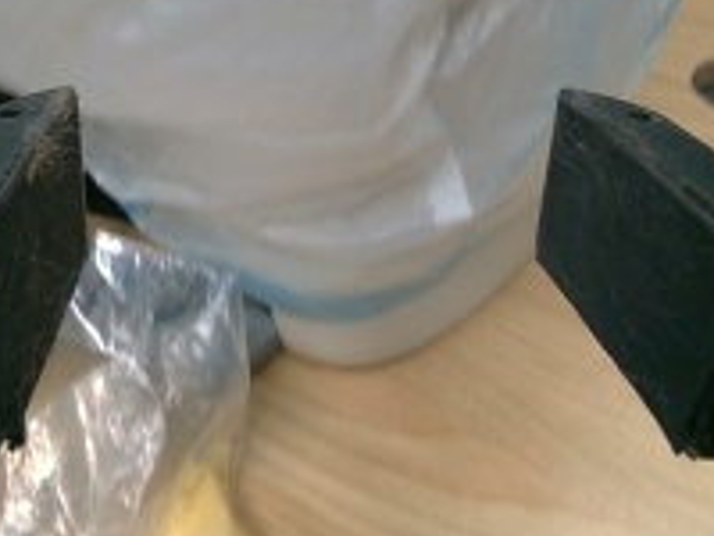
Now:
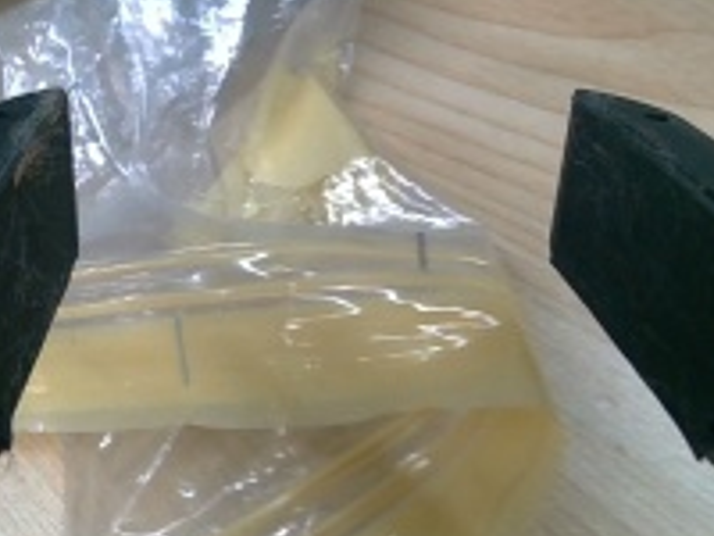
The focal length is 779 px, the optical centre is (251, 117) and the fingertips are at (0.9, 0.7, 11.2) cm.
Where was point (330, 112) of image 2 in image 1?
[217, 498]
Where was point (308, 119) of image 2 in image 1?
[204, 503]
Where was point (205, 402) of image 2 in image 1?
out of view
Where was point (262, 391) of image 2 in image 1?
out of view
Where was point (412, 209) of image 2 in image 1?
out of view
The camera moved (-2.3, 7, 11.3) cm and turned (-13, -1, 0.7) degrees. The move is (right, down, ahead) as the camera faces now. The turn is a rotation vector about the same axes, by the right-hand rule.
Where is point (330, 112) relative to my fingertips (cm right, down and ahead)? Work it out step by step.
Match in image 1: (217, 498)
Lens distortion: small
Corrected for the turn = (217, 498) rotated by (13, 1, -0.7) degrees = (236, 298)
Disparity in y = 298 - 112 = 186 px
Pixels from centre = 298 - 117 = 181 px
Depth = (focal length * move down - pixels from centre * move ahead) / disparity = (779 * 7 - 181 * 11.3) / 186 = (5453 - 2045.3) / 186 = 3407.7 / 186 = 18.3 cm
Right of the camera = (x - centre x) * depth / focal length = (330 - 251) * 18.3 / 779 = 1.9 cm
Down from the camera = (y - centre y) * depth / focal length = (112 - 117) * 18.3 / 779 = -0.1 cm
Offset = (right, down, depth) - fingertips = (1.9, -0.1, 18.3) - (0.9, 0.7, 11.2) = (1.0, -0.8, 7.1) cm
Between the fingers? no
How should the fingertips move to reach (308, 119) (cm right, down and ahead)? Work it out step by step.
Match in image 1: (204, 503)
Lens distortion: small
Corrected for the turn = (204, 503) rotated by (13, 1, -0.7) degrees = (224, 302)
Disparity in y = 302 - 119 = 183 px
Pixels from centre = 302 - 117 = 185 px
Depth = (focal length * move down - pixels from centre * move ahead) / disparity = (779 * 7 - 185 * 11.3) / 183 = (5453 - 2090.5) / 183 = 3362.5 / 183 = 18.4 cm
Right of the camera = (x - centre x) * depth / focal length = (308 - 251) * 18.4 / 779 = 1.3 cm
Down from the camera = (y - centre y) * depth / focal length = (119 - 117) * 18.4 / 779 = 0.0 cm
Offset = (right, down, depth) - fingertips = (1.3, 0.0, 18.4) - (0.9, 0.7, 11.2) = (0.4, -0.7, 7.2) cm
Between the fingers? no
